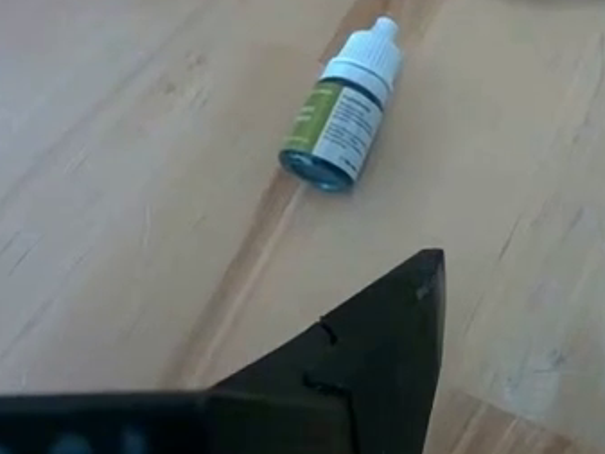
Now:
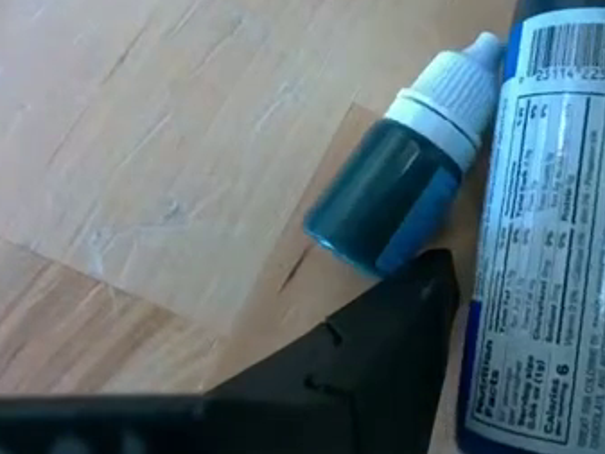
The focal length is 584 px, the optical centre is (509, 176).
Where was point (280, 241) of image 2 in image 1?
out of view
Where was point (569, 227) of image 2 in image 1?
moved
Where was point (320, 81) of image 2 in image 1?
out of view
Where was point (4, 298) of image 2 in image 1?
[451, 432]
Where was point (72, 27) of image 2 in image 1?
[470, 224]
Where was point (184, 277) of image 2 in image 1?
[574, 410]
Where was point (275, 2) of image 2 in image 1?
[603, 197]
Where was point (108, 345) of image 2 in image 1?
out of view
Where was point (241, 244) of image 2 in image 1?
out of view
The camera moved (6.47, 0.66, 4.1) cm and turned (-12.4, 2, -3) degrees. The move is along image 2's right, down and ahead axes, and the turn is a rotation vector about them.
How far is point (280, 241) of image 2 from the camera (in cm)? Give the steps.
In image 1: out of view, so can't triangulate
Depth by eye ≈ 10.4 cm
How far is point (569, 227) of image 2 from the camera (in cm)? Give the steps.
In image 1: it moved, so can't triangulate
Depth by eye ≈ 8.0 cm
